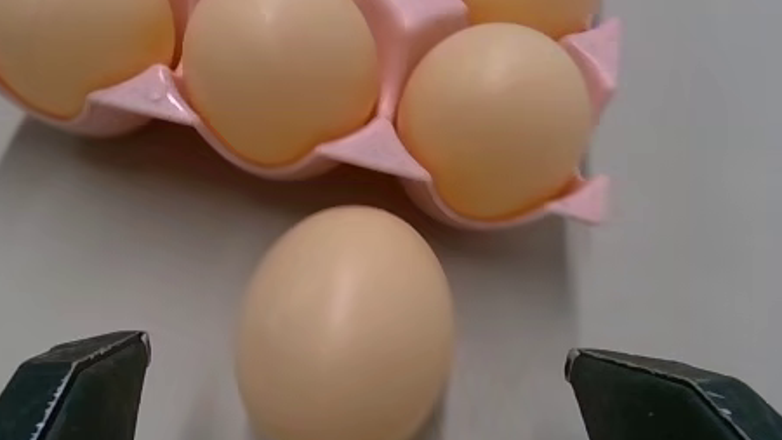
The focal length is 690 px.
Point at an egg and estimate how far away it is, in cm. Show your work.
Pixel: (346, 319)
Opposite edges: (238, 338), (452, 338)
Size in the image = 452 − 238 = 214 px
Physical size ≈ 3.7 cm
Distance = focal length × physical size ÷ size in the image = 690 × 3.7 ÷ 214 = 11.9 cm
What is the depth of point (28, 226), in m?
0.152
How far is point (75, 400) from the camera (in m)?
0.071
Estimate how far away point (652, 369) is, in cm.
8.2
